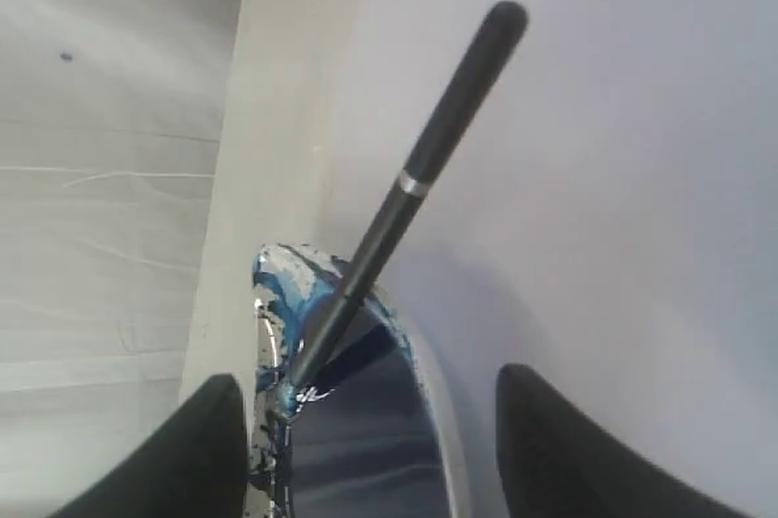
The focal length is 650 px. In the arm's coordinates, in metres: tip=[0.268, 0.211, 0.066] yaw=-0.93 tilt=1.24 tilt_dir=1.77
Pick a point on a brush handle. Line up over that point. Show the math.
Brush handle: at (498, 34)
Spot straight below the gripper: (658, 410)
Gap right in the image ≈ 0.006 m (measured in the arm's xy plane; from this camera angle, the point appears left of the landing spot)
Gap up in the image ≈ 0.077 m
Image right, in the arm's axes = (cos(yaw), sin(yaw)) = (cos(-0.93), sin(-0.93)) = (0.598, -0.802)
Image up, in the arm's axes = (-sin(yaw), cos(yaw)) = (0.802, 0.598)
Move = gap right × image right + gap up × image up = 0.006 × (0.598, -0.802) + 0.077 × (0.802, 0.598) = (0.065, 0.041) m
Target = tip + move = (0.268, 0.211) + (0.065, 0.041) = (0.333, 0.252) m
Distance to move = √(0.065² + 0.041²) = 0.077 m
Lined up before the move (within 0.02 m)? 0.077 ≥ 0.02, so no
